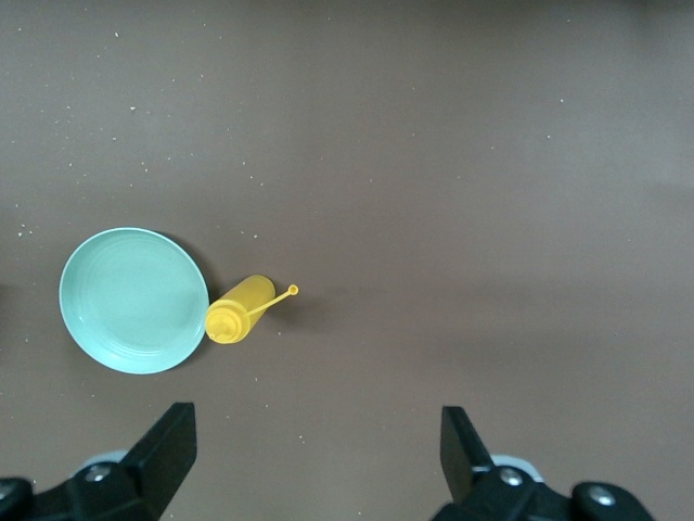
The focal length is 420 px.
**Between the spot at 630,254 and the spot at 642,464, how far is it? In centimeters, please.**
31 centimeters

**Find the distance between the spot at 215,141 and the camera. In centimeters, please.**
54 centimeters

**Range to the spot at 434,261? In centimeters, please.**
56 centimeters

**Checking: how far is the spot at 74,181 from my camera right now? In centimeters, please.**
55 centimeters

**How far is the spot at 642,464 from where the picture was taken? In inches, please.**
24 inches

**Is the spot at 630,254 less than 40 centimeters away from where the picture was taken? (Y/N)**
N

